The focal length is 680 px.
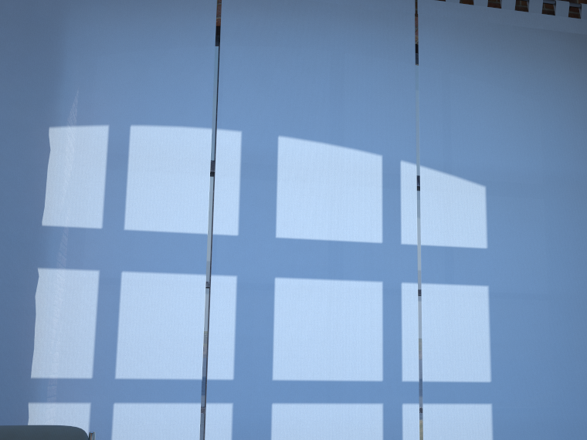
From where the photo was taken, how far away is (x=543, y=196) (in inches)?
182

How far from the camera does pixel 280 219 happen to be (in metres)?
4.28

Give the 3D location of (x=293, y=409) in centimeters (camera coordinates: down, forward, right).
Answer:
(114, 405, 0)

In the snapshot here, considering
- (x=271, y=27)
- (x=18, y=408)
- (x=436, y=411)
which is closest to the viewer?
(x=18, y=408)

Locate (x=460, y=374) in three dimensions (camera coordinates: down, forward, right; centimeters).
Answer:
(98, 427, 106)

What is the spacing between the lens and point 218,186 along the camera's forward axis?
14.0 feet

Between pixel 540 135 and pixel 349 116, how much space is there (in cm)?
137

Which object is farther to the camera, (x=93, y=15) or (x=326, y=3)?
(x=326, y=3)

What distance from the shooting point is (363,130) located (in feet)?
14.8

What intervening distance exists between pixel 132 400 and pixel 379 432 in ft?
4.87

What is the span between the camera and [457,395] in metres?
4.24

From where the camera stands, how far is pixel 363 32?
4.65m

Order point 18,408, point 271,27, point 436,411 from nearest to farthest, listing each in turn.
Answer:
1. point 18,408
2. point 436,411
3. point 271,27

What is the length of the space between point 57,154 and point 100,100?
1.37 ft

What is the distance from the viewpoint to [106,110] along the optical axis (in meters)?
4.23

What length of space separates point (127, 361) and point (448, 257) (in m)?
2.10

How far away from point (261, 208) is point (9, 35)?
5.97ft

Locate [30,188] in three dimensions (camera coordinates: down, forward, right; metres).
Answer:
(-0.18, 4.06, -1.53)

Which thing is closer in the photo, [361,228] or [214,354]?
[214,354]

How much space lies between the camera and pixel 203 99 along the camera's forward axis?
4352 mm

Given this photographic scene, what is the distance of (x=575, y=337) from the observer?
4.46 meters

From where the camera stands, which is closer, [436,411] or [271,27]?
[436,411]

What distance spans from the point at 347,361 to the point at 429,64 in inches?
82.1
